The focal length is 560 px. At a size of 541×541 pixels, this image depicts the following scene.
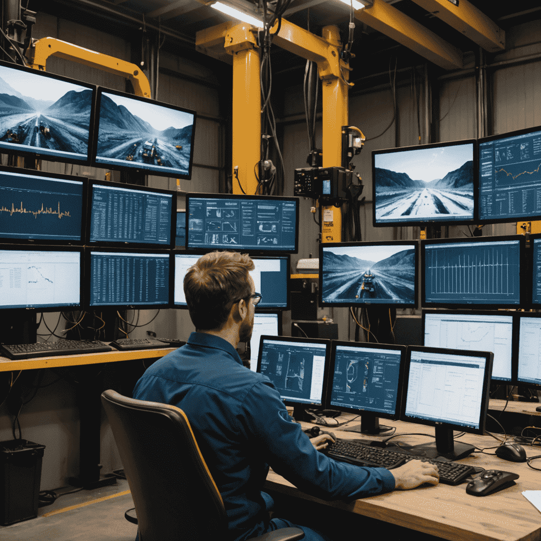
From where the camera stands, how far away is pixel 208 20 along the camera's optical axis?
21.4 ft

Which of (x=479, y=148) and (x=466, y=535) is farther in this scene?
(x=479, y=148)

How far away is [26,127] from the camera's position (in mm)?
3194

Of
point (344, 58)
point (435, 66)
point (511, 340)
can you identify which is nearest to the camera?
point (511, 340)

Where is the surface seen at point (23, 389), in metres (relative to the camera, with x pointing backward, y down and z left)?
(-3.24, 0.68, 1.40)

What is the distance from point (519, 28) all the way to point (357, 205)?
2552 mm

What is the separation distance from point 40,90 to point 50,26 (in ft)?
10.5

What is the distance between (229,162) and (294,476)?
6.72 m

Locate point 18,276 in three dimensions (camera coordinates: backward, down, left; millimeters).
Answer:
(-3084, 30, 1359)

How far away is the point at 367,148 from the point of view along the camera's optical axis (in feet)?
23.9

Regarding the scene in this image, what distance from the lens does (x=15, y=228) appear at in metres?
3.10

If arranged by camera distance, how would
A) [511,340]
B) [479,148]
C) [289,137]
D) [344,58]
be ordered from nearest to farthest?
[511,340], [479,148], [344,58], [289,137]

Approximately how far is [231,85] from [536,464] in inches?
276

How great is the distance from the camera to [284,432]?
134cm

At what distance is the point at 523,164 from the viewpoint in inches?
95.9

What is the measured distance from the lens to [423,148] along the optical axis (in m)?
2.79

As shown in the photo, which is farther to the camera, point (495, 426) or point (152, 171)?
point (152, 171)

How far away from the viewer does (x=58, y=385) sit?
11.2 feet

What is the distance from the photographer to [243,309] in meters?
1.55

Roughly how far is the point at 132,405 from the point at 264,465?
408 millimetres

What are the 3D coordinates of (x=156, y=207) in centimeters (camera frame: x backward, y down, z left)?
(-361, -40, 73)

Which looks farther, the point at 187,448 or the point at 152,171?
the point at 152,171

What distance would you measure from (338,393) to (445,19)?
4.58m
